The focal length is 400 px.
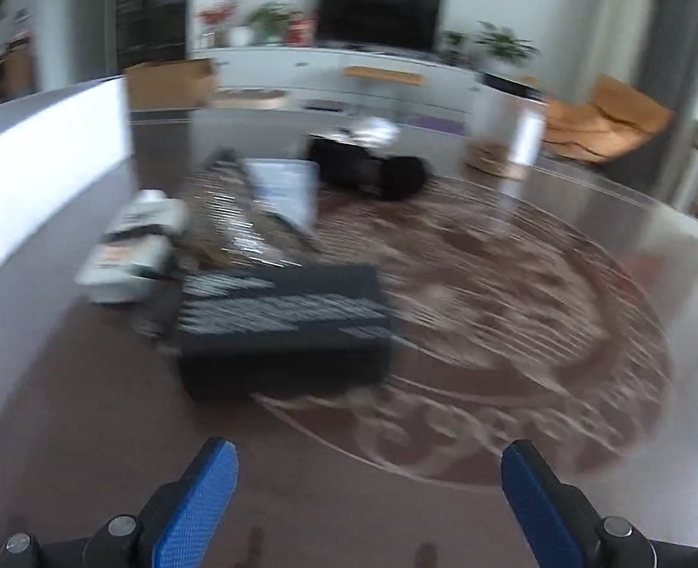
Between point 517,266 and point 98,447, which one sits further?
point 517,266

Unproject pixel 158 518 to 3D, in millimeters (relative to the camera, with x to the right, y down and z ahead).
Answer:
(-41, 48, 67)

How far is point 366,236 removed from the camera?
0.312 meters

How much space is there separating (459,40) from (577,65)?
89.4 cm

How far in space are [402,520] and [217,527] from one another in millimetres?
77

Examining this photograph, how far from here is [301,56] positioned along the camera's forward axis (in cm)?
254.7

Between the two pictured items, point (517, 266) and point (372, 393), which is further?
point (517, 266)

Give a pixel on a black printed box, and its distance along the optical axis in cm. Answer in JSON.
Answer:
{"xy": [288, 326], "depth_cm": 17.8}

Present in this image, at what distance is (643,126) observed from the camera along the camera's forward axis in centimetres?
163.5

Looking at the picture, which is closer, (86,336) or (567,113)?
(86,336)

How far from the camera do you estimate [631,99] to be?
5.585 feet

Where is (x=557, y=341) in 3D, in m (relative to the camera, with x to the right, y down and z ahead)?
(0.138, 0.035, 0.238)

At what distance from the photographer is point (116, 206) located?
13.05 inches

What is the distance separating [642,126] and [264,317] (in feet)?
7.772

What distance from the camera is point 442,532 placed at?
0.140 m

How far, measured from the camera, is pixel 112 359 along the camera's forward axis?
19.5cm

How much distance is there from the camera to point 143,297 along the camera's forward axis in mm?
237

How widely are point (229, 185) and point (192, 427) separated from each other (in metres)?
0.137
